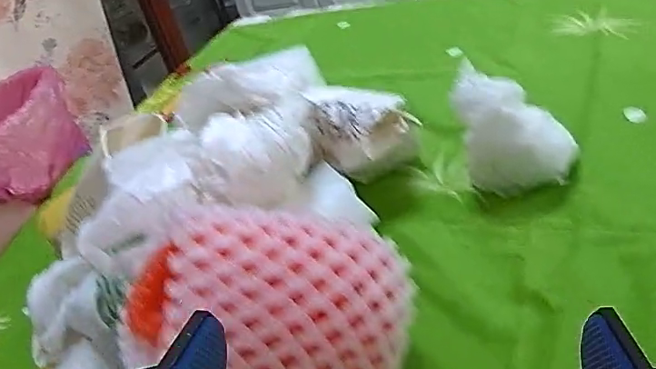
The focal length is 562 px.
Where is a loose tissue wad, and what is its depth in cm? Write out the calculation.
Location: (512, 136)
Endpoints: (502, 77), (530, 190)
Apparent size = √((530 − 502)² + (190 − 77)²) = 116 px
True size ≈ 5.6 cm
Distance = focal length × true size ÷ apparent size = 562 × 5.6 ÷ 116 = 27.1 cm
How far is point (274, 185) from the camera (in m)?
0.253
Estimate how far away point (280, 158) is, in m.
0.252
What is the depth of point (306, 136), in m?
0.271
